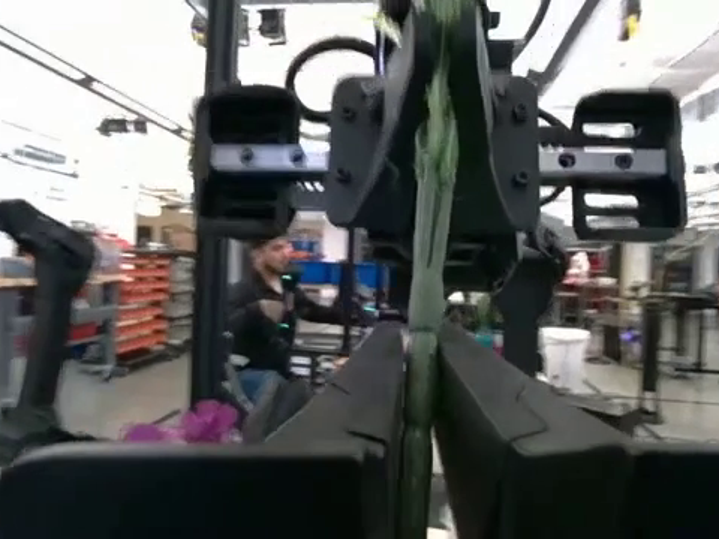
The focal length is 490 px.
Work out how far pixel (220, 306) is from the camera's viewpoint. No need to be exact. 58 cm
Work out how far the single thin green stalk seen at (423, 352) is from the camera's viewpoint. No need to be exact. 9 cm
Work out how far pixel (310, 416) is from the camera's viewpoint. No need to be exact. 6 cm
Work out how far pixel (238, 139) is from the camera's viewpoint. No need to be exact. 20 cm
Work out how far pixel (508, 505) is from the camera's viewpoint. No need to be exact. 6 cm
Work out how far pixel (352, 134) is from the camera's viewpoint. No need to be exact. 17 cm
